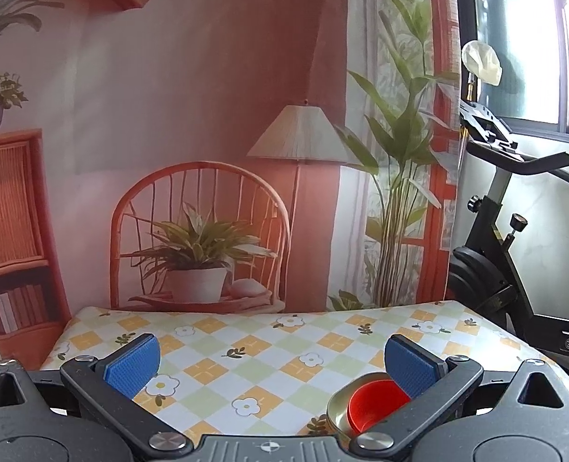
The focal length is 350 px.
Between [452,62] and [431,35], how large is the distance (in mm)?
104

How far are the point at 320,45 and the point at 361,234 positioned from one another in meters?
0.481

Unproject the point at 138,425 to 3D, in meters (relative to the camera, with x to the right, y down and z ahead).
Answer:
(-0.030, 0.040, 0.060)

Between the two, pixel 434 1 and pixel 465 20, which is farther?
pixel 465 20

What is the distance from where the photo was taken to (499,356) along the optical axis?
588 millimetres

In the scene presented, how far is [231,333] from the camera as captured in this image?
66.7 centimetres

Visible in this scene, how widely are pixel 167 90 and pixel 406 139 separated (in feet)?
1.946

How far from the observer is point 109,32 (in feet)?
1.830

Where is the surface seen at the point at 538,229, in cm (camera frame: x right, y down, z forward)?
(91.1, -2.1, 102.5)

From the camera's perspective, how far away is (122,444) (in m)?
0.052

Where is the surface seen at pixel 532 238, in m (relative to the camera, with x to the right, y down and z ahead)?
(0.902, 0.010, 1.046)

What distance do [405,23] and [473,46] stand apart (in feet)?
2.276

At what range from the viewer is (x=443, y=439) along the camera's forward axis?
0.181 feet

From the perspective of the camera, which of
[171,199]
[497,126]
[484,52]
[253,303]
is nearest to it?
[171,199]

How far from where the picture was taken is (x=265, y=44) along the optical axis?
0.679 metres

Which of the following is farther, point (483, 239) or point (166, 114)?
point (483, 239)

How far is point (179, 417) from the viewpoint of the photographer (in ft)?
1.412

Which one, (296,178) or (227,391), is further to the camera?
(296,178)

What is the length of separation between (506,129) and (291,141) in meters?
0.776

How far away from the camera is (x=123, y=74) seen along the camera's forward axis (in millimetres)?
596

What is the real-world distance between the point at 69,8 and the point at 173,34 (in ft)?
0.779

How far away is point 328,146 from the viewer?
31.30 inches

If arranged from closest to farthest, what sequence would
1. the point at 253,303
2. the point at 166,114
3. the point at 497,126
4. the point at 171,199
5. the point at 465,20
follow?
the point at 166,114
the point at 171,199
the point at 253,303
the point at 497,126
the point at 465,20
